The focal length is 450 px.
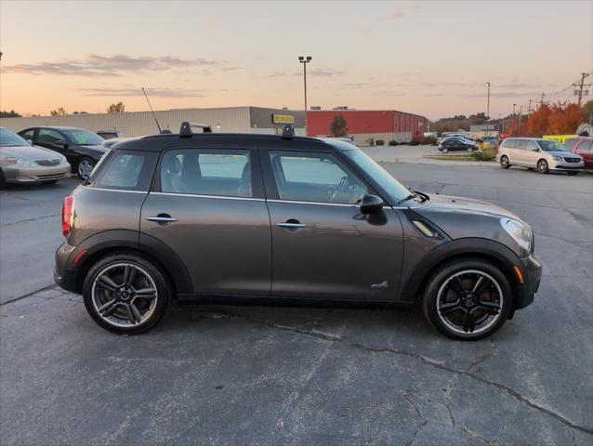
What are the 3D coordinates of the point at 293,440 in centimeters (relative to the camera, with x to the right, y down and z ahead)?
(-2, 123, 254)

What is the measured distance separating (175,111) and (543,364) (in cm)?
6187

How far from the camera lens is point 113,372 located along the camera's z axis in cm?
327

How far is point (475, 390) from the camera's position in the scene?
9.95ft

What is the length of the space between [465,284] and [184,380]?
2.30 metres

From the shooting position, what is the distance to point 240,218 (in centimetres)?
363

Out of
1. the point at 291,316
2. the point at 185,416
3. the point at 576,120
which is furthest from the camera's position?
the point at 576,120

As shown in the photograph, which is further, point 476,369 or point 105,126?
point 105,126

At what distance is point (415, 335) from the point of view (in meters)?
3.81

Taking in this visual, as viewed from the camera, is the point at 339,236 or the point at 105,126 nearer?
the point at 339,236

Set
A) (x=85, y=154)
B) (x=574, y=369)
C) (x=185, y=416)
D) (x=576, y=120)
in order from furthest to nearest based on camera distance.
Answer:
1. (x=576, y=120)
2. (x=85, y=154)
3. (x=574, y=369)
4. (x=185, y=416)

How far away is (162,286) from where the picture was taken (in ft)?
12.4

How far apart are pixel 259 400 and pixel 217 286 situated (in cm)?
113

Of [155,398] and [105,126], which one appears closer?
[155,398]

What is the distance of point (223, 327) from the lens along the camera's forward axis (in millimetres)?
4000

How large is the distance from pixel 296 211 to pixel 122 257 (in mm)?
1509

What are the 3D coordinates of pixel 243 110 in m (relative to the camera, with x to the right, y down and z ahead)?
(-7.04, -15.14, 60.38)

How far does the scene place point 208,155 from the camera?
385 centimetres

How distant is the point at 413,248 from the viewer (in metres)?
3.56

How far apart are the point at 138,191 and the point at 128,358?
4.39 ft

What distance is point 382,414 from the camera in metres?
2.77

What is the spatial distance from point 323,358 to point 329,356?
0.05 meters

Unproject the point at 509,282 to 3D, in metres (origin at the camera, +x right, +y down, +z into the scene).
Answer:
(1.73, 0.48, 3.65)
